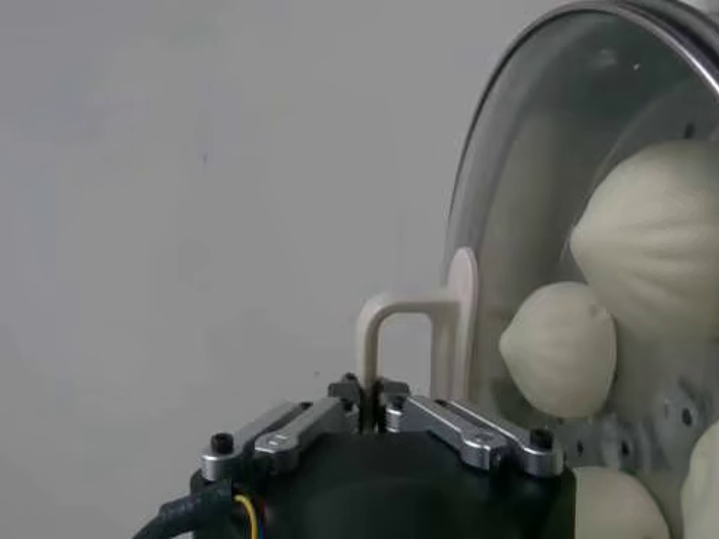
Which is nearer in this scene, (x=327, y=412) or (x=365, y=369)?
(x=327, y=412)

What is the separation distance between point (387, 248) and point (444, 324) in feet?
0.963

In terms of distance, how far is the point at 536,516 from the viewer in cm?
13.3

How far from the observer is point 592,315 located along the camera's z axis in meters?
0.257

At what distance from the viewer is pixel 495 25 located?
521mm

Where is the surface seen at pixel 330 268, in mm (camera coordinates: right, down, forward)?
(-32, -1, 524)

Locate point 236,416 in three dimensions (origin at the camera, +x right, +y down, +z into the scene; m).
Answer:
(-0.136, 0.162, 0.524)

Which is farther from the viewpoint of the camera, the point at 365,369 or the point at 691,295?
the point at 365,369

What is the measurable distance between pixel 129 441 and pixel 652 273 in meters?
0.532

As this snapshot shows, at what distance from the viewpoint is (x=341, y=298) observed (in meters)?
0.525

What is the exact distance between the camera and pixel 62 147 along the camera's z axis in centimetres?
51.3

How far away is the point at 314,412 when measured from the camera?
0.184 meters

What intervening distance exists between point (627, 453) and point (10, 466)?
1.994ft

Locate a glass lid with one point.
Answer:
(557, 191)

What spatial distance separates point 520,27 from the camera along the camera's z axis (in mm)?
522

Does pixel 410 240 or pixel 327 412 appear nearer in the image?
pixel 327 412

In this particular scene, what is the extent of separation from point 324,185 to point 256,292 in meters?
0.137

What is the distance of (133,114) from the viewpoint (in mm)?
512
